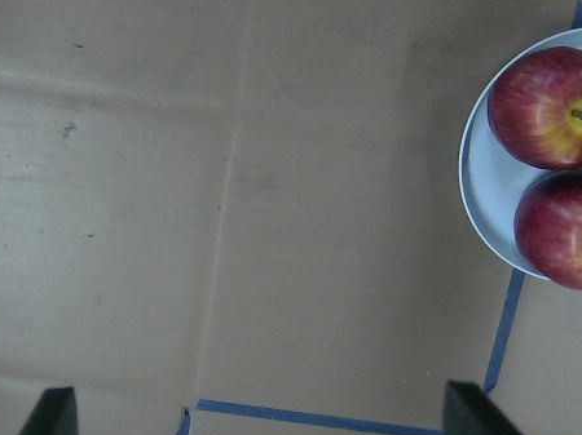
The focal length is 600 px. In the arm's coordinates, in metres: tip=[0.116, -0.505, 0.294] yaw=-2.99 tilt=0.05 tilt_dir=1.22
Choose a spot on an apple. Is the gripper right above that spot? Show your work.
Apple: at (552, 103)
Going straight down, the gripper lands at: (238, 206)
Offset right in the image ≈ 0.192 m
Offset up in the image ≈ 0.076 m
Image right, in the arm's axes = (cos(yaw), sin(yaw)) = (cos(-2.99), sin(-2.99)) = (-0.989, -0.151)
Image up, in the arm's axes = (-sin(yaw), cos(yaw)) = (0.151, -0.989)
Move = offset right × image right + offset up × image up = 0.192 × (-0.989, -0.151) + 0.076 × (0.151, -0.989) = (-0.178, -0.104) m
New position = tip + move = (0.116, -0.505) + (-0.178, -0.104) = (-0.062, -0.609) m
Length of the move = √((-0.178)² + (-0.104)²) = 0.206 m
Lined up (within 0.02 m)? 0.206 ≥ 0.02, so no
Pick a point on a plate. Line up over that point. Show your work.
Plate: at (495, 178)
Going straight down, the gripper lands at: (238, 206)
Offset right in the image ≈ 0.191 m
Offset up in the image ≈ 0.020 m
Image right, in the arm's axes = (cos(yaw), sin(yaw)) = (cos(-2.99), sin(-2.99)) = (-0.989, -0.151)
Image up, in the arm's axes = (-sin(yaw), cos(yaw)) = (0.151, -0.989)
Move = offset right × image right + offset up × image up = 0.191 × (-0.989, -0.151) + 0.020 × (0.151, -0.989) = (-0.186, -0.049) m
New position = tip + move = (0.116, -0.505) + (-0.186, -0.049) = (-0.070, -0.554) m
Length of the move = √((-0.186)² + (-0.049)²) = 0.192 m
Lined up before moving (within 0.02 m)? 0.192 ≥ 0.02, so no
